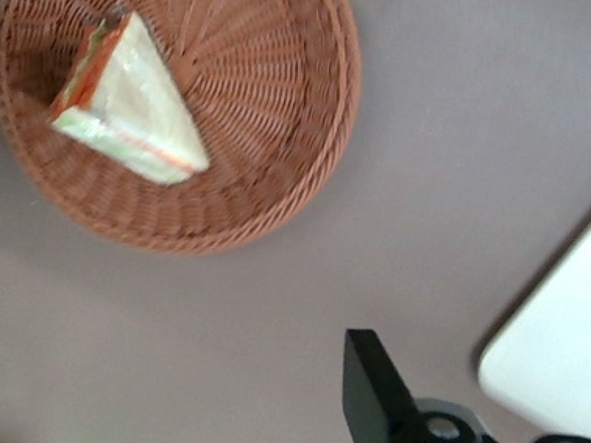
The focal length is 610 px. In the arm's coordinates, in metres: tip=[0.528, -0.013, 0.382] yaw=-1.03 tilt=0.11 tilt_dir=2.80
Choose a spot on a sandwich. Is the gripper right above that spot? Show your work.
Sandwich: pixel (127, 105)
Going straight down, the gripper lands at: (235, 106)
Offset right in the image ≈ -0.073 m
Offset up in the image ≈ 0.017 m
Image right, in the arm's axes = (cos(yaw), sin(yaw)) = (cos(-1.03), sin(-1.03)) = (0.515, -0.857)
Image up, in the arm's axes = (-sin(yaw), cos(yaw)) = (0.857, 0.515)
Move = offset right × image right + offset up × image up = -0.073 × (0.515, -0.857) + 0.017 × (0.857, 0.515) = (-0.023, 0.071) m
New position = tip + move = (0.528, -0.013) + (-0.023, 0.071) = (0.505, 0.058) m
Distance to move = √((-0.023)² + 0.071²) = 0.075 m
Lined up (within 0.02 m)? 0.075 ≥ 0.02, so no
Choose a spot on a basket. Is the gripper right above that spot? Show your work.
Basket: pixel (290, 74)
Going straight down, the gripper lands at: (235, 106)
Offset right in the image ≈ 0.046 m
Offset up in the image ≈ 0.027 m
Image right, in the arm's axes = (cos(yaw), sin(yaw)) = (cos(-1.03), sin(-1.03)) = (0.515, -0.857)
Image up, in the arm's axes = (-sin(yaw), cos(yaw)) = (0.857, 0.515)
Move = offset right × image right + offset up × image up = 0.046 × (0.515, -0.857) + 0.027 × (0.857, 0.515) = (0.047, -0.026) m
New position = tip + move = (0.528, -0.013) + (0.047, -0.026) = (0.575, -0.039) m
Distance to move = √(0.047² + (-0.026)²) = 0.054 m
Lined up (within 0.02 m)? 0.054 ≥ 0.02, so no
